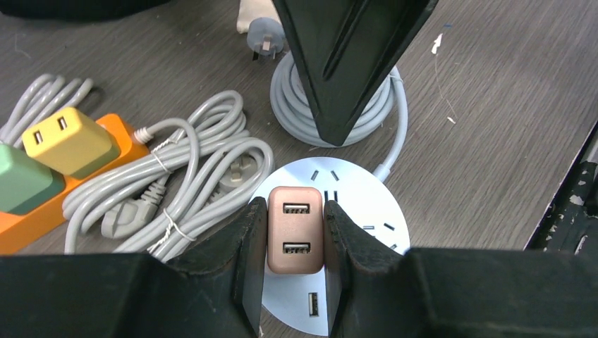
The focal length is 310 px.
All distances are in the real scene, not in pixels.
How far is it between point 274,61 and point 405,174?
17.3cm

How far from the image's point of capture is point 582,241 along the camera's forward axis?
0.718ft

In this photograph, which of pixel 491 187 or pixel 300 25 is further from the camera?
pixel 491 187

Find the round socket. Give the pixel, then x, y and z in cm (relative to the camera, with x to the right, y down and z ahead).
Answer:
(367, 201), at (4.5, 2.0, 19.9)

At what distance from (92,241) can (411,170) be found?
0.903 ft

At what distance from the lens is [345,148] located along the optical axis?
0.268 metres

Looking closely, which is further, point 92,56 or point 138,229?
point 92,56

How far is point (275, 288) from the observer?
0.190 meters

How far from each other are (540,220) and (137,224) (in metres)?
0.311

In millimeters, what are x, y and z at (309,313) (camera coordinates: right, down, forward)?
(7, 86, 185)

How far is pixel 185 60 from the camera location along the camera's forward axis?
0.325 m

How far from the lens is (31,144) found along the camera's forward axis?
0.673 ft

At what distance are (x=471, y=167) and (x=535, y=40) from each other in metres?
0.160

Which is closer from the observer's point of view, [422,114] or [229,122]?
[229,122]

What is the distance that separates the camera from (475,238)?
22.8 cm

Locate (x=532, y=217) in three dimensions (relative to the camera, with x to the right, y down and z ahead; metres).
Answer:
(0.178, 0.036, 0.230)

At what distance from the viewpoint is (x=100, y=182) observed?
0.753 feet

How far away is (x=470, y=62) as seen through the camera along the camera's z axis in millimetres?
292
